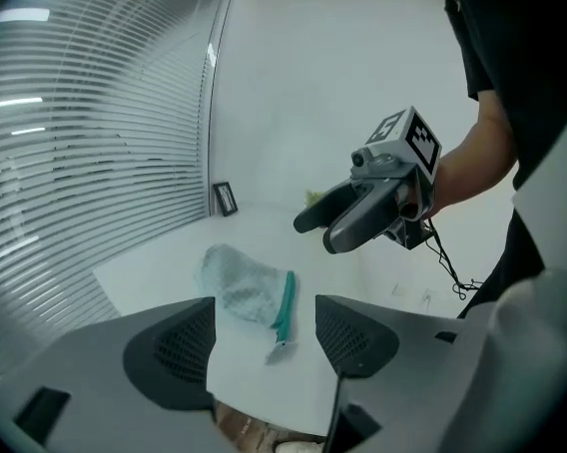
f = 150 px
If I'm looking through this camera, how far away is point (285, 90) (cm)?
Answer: 62.6 cm
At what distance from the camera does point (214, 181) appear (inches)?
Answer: 25.6 in
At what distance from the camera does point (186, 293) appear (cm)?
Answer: 24.3 cm
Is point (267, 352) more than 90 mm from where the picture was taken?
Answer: yes
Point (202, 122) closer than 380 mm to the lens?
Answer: no
